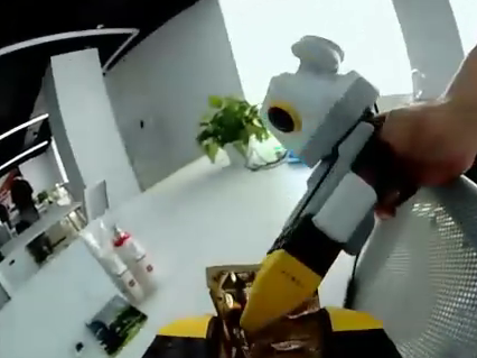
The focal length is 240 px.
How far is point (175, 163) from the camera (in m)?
3.180
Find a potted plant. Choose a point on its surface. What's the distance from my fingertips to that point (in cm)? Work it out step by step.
Where the fingertips would meet: pixel (266, 294), depth ≈ 12.4 cm
Potted plant: pixel (233, 121), depth ≈ 106.6 cm
Forward = object depth − fingertip depth = 106.6 − 12.4 = 94.2 cm
Right of the fingertips ≈ -17.2 cm
Down from the fingertips ≈ -43.0 cm
Distance = √(forward² + right² + down²) = √(94.2² + (-17.2)² + (-43.0)²) = 105.0 cm
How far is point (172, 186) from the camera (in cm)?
117.4
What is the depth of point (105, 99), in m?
2.292
